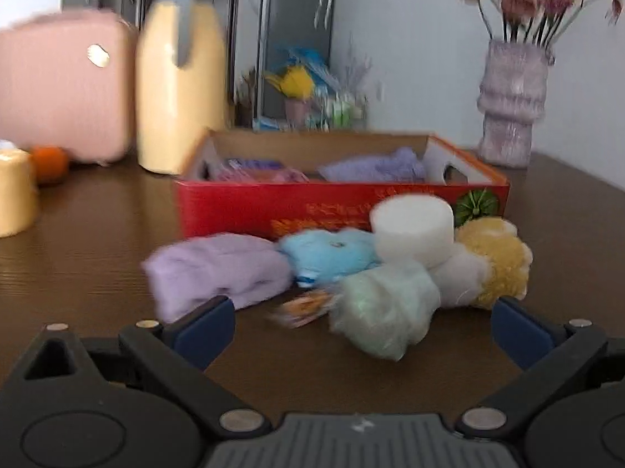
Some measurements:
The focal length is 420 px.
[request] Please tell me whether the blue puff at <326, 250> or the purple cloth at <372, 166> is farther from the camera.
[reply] The purple cloth
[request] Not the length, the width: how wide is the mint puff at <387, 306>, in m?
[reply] About 0.063 m
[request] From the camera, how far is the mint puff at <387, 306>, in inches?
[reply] About 9.3 in
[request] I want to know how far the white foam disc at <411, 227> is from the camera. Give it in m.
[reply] About 0.288 m
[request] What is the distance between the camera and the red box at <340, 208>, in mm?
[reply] About 378 mm
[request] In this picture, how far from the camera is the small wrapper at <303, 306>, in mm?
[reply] About 288 mm
